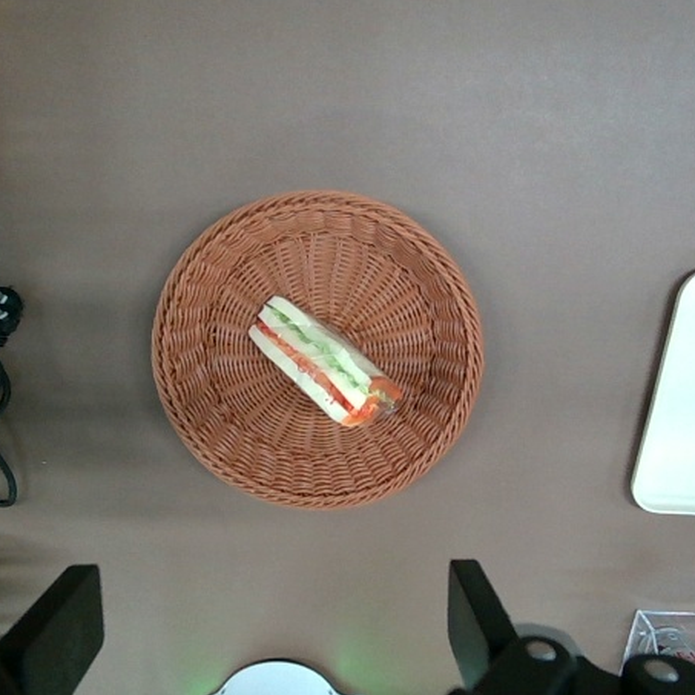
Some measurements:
Am I right that the basket is wider than 53 cm?
Answer:
No
Tell me the distance from the viewpoint to the basket.
Answer:
Around 57.1 cm.
